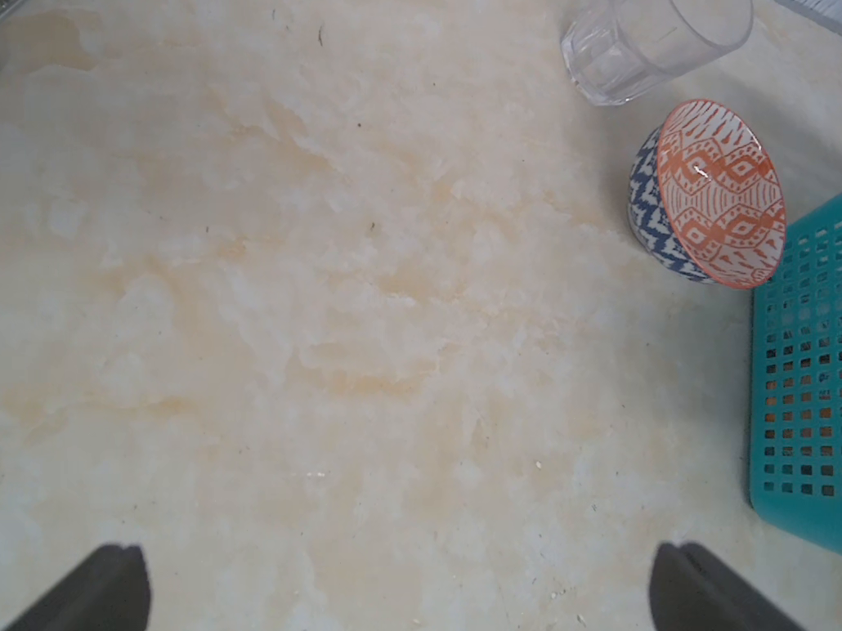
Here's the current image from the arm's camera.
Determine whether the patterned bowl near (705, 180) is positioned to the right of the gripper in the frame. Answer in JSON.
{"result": true}

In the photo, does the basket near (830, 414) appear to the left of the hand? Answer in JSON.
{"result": false}

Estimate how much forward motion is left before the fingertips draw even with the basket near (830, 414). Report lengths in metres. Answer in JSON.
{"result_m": 0.184}

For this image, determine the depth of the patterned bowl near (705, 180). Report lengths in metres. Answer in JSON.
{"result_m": 0.369}

